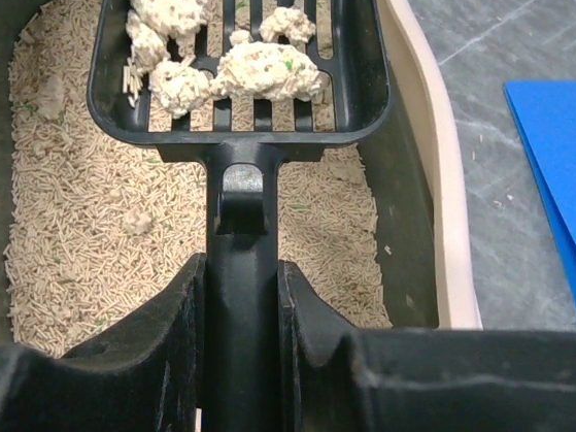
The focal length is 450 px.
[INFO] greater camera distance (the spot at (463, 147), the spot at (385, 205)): the spot at (463, 147)
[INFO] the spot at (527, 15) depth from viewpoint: 465 millimetres
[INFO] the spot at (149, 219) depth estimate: 272 millimetres
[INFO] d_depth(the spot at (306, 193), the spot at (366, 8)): 142 millimetres
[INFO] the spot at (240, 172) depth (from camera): 123 millimetres
